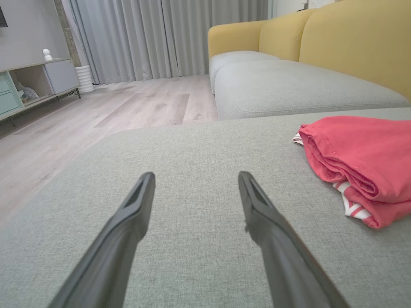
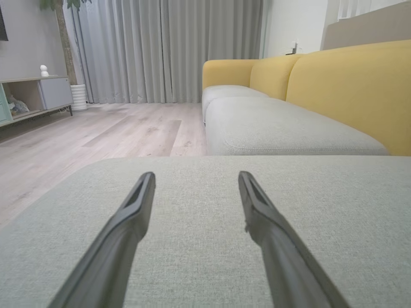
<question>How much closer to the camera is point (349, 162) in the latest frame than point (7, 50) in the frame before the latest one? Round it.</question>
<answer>1.53m.</answer>
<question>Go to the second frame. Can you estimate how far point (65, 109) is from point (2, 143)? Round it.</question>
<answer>Roughly 1.33m.</answer>
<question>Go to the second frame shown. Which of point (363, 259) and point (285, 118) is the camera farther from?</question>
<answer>Point (285, 118).</answer>
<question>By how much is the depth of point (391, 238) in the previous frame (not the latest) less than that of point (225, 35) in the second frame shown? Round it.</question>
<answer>3.26m.</answer>
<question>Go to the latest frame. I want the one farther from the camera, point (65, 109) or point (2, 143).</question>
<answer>Point (65, 109).</answer>
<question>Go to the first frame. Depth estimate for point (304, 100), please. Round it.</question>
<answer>Roughly 0.64m.</answer>
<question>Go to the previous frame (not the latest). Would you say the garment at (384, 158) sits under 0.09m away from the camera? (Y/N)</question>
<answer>N.</answer>
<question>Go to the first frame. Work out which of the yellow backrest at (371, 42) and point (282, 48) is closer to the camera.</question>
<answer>The yellow backrest at (371, 42).</answer>
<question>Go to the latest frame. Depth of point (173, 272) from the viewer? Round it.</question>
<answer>Roughly 0.20m.</answer>
